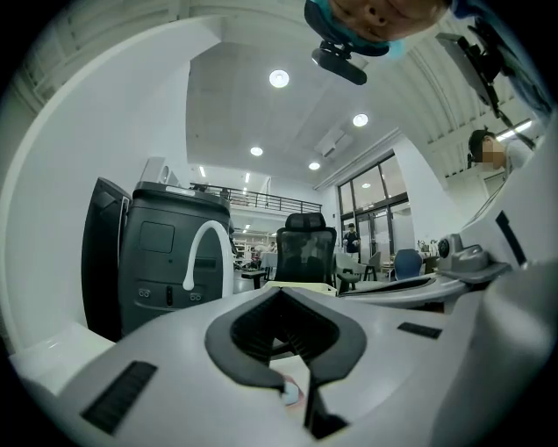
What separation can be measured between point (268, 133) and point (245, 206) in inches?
121.10

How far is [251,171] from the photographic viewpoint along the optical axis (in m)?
6.004

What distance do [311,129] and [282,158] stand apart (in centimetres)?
172.9

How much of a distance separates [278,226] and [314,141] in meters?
3.851

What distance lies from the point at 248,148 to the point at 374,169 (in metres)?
5.138

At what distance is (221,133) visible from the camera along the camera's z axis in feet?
13.369

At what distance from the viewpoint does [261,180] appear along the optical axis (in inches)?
243.24

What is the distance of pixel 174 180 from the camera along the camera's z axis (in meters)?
1.775

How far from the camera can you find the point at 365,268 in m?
1.395

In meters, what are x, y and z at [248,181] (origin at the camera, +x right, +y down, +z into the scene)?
(-1.427, -1.991, 5.995)

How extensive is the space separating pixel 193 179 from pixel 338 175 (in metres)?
6.555

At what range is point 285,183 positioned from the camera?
6436mm

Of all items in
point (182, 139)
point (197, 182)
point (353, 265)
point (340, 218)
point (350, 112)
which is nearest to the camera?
point (353, 265)

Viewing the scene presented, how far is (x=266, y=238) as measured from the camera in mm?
5741

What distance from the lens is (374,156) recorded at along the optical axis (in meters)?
4.055

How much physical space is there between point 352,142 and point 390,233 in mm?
3622

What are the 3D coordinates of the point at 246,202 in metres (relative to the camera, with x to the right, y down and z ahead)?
(-1.472, -0.944, 5.778)

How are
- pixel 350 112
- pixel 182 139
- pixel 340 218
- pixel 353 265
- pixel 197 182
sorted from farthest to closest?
pixel 340 218 → pixel 197 182 → pixel 350 112 → pixel 182 139 → pixel 353 265

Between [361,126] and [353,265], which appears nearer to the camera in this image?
[353,265]

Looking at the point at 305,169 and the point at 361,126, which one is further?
the point at 305,169

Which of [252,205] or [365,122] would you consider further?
[252,205]

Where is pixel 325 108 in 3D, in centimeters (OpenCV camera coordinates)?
(141.8, -354.7, 319.2)

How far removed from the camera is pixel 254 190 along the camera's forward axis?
6105 mm
